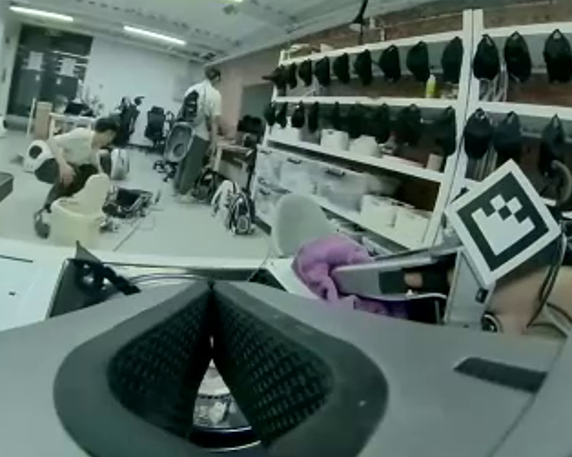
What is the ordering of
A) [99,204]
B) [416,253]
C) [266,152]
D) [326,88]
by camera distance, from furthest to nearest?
[266,152], [326,88], [99,204], [416,253]

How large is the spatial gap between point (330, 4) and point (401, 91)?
76.19 inches

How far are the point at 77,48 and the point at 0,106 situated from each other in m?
1.94

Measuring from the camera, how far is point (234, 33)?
4147 mm

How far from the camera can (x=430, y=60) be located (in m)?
1.69

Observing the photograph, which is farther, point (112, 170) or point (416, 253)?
point (112, 170)

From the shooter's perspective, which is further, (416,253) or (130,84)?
(130,84)

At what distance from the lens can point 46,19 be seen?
2436 mm

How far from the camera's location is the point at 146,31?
330.3cm

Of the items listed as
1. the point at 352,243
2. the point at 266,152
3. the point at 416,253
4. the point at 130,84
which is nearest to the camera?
the point at 416,253

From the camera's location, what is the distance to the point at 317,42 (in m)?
3.11

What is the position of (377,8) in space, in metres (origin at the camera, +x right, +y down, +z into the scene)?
(1.115, -2.165, 2.314)

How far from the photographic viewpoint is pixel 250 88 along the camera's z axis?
392.0 centimetres

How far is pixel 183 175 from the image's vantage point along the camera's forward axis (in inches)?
125.13

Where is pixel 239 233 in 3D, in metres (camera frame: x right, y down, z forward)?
(-0.466, 0.065, 2.844)

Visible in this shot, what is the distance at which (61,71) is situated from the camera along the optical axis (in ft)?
9.73

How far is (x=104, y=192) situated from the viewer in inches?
51.18

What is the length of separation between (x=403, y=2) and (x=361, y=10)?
48.9 cm

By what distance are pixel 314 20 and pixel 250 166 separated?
2.25 m

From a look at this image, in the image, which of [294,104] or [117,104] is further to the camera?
[117,104]

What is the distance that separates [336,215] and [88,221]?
1.85 meters

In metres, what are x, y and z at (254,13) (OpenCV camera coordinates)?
(-0.296, -3.039, 3.152)

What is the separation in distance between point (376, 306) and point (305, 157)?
254.8 cm
